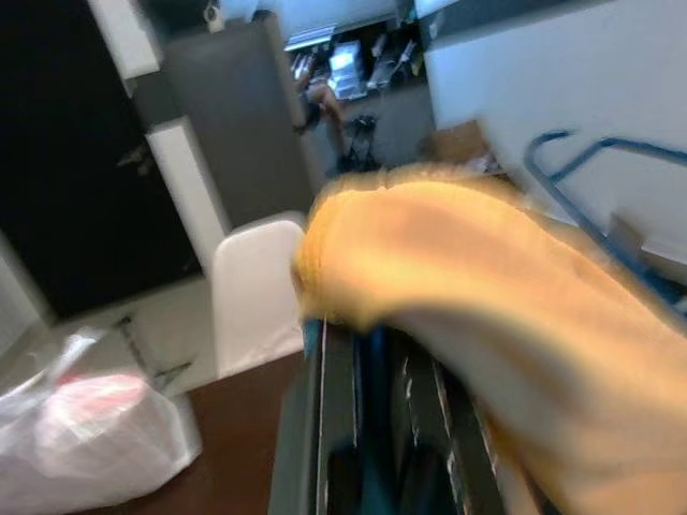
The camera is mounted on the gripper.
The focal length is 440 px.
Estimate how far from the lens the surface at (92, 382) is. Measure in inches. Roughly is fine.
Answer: I'd say 20 in.
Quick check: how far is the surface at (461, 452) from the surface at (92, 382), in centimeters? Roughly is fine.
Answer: That's roughly 55 cm.
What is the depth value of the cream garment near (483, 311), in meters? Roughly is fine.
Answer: Depth: 0.08 m.
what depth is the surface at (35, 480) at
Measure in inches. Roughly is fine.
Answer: Close to 17 in.
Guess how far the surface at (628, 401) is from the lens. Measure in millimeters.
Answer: 74 mm, roughly.
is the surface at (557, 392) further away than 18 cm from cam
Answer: No
